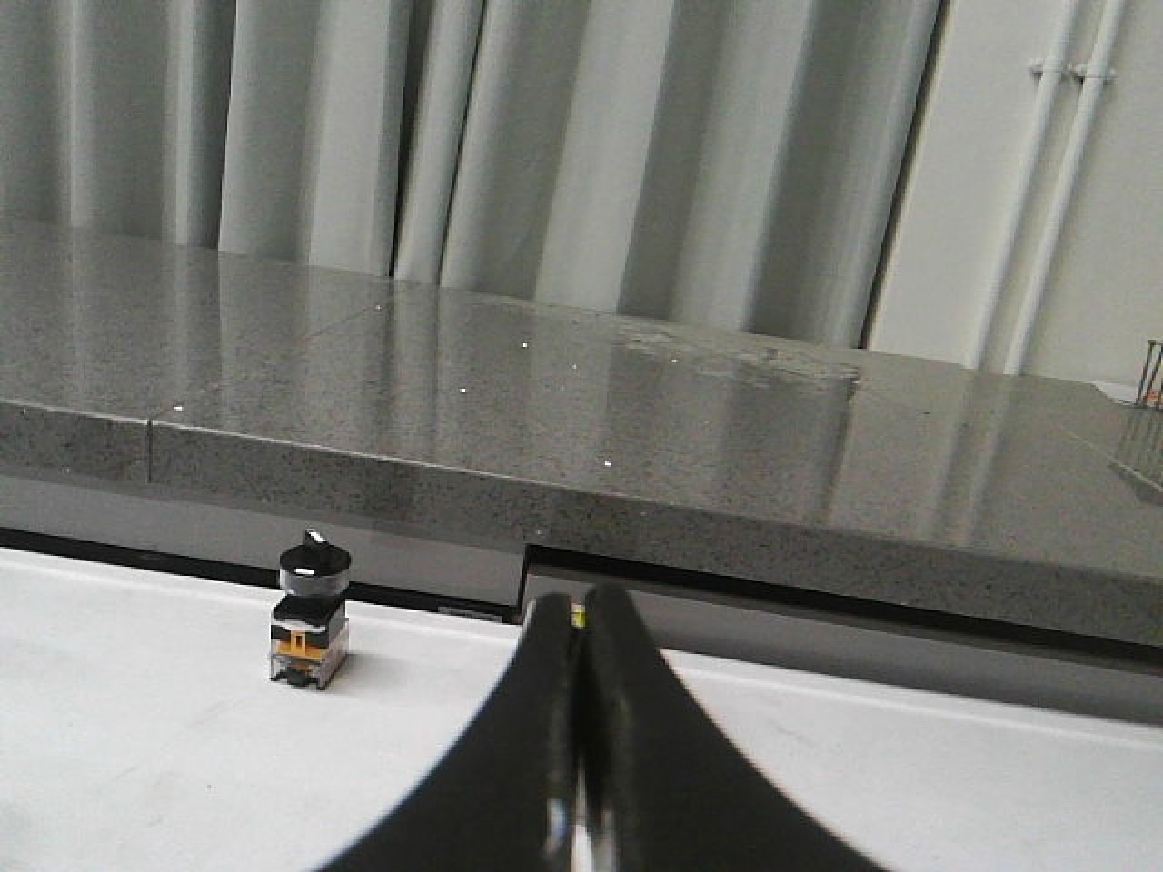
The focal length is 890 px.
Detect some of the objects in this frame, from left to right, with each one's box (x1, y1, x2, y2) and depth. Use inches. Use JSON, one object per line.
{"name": "grey curtain", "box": [0, 0, 938, 345], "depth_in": 43.8}
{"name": "black wire rack", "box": [1134, 340, 1163, 411], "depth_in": 41.8}

